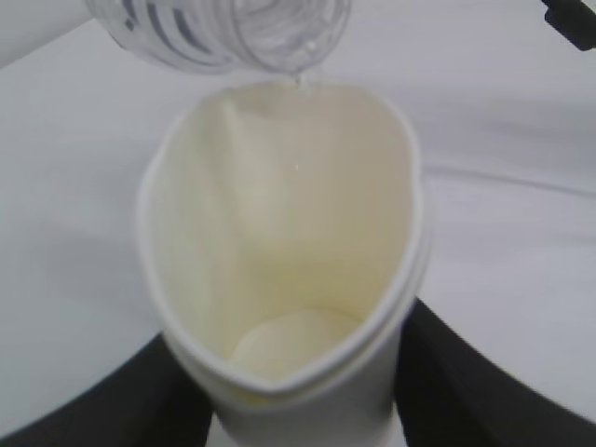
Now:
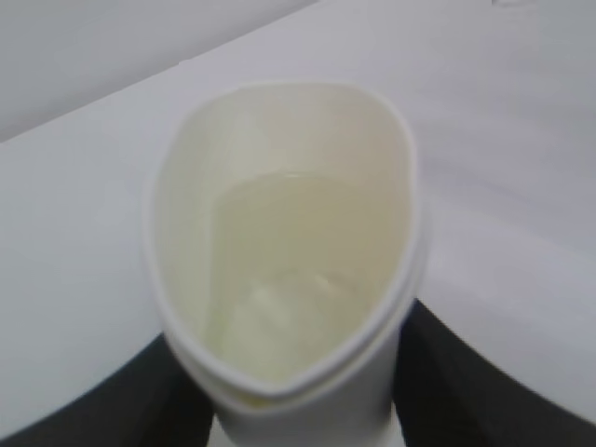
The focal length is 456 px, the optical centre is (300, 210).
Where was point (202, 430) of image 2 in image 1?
on the gripper
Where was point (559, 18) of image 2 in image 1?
out of view
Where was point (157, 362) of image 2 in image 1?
on the gripper
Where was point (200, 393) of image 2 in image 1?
on the gripper
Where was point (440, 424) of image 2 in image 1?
on the gripper
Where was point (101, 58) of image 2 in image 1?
out of view
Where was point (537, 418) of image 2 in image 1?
on the gripper
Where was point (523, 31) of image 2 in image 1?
out of view
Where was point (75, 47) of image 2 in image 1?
out of view
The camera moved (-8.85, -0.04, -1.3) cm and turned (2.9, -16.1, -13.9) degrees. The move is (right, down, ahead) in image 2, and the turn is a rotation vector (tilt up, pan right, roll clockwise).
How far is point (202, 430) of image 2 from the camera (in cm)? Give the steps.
Same point in image 1: it moves with the camera, so can't triangulate
Depth ~ 10.0 cm
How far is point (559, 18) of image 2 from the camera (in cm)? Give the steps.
Same point in image 1: out of view, so can't triangulate
Depth ~ 60.6 cm
